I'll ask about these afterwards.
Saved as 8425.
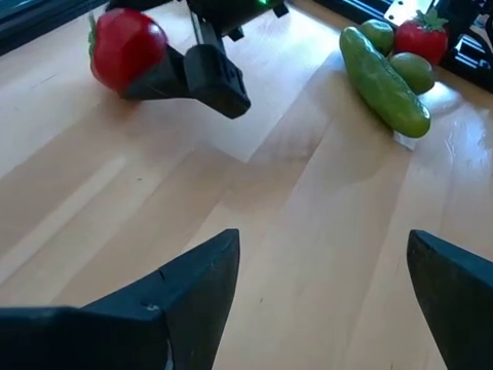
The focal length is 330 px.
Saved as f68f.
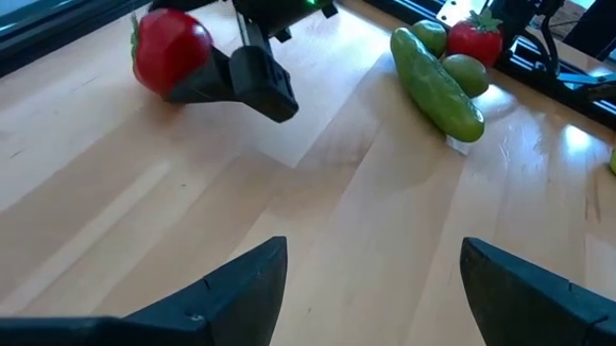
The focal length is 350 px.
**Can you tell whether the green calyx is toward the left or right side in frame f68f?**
Right.

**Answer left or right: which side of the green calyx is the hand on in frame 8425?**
Left.

